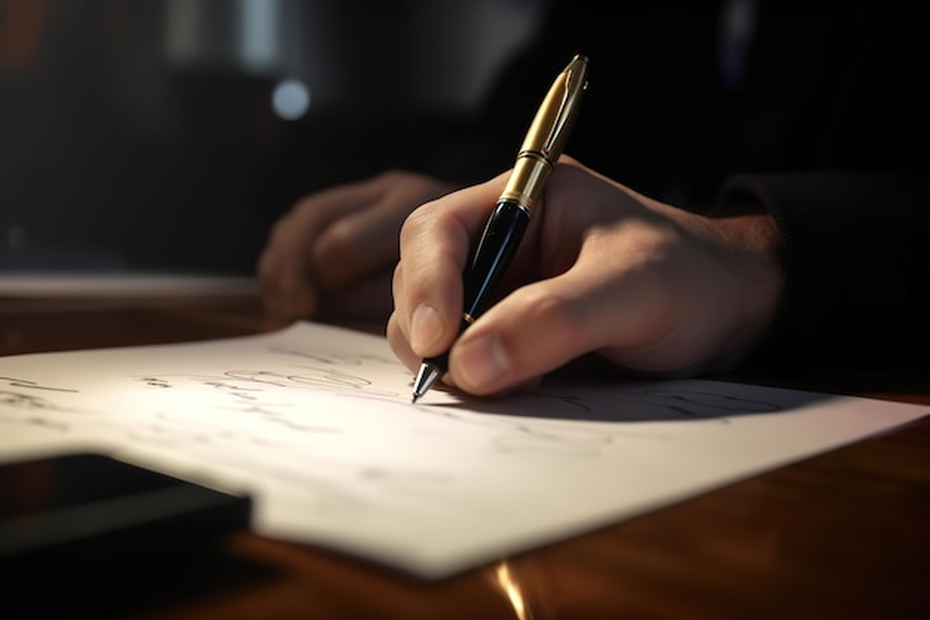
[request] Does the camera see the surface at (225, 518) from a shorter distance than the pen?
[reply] yes
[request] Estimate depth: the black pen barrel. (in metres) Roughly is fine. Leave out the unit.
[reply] 0.47
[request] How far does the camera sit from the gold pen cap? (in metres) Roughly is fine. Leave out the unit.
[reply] 0.50
